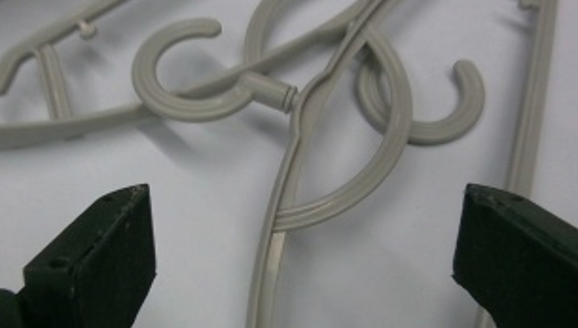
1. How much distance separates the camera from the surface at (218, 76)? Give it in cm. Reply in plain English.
The surface at (218, 76) is at a depth of 21.5 cm.
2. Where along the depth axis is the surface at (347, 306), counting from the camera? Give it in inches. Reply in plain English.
The surface at (347, 306) has a depth from the camera of 6.7 in.
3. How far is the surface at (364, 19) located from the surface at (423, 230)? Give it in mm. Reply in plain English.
The distance from the surface at (364, 19) to the surface at (423, 230) is 117 mm.
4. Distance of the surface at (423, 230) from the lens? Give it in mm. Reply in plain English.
In camera coordinates, the surface at (423, 230) has a depth of 186 mm.
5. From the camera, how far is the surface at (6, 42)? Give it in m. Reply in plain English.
The surface at (6, 42) is at a depth of 0.245 m.
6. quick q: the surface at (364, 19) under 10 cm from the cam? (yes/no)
No.
